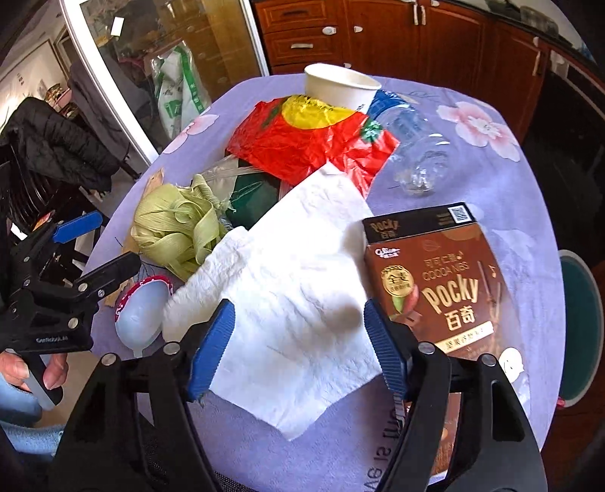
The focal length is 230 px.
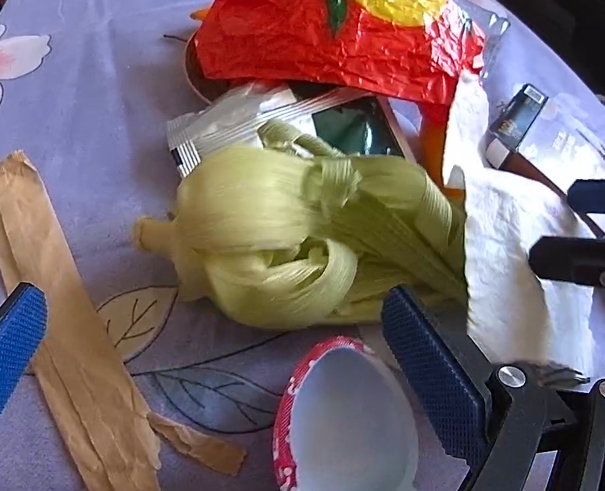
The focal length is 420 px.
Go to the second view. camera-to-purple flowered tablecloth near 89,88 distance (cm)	23.4
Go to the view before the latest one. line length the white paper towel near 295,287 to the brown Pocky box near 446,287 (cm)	9.8
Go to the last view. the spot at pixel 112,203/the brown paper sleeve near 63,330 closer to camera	brown paper sleeve near 63,330
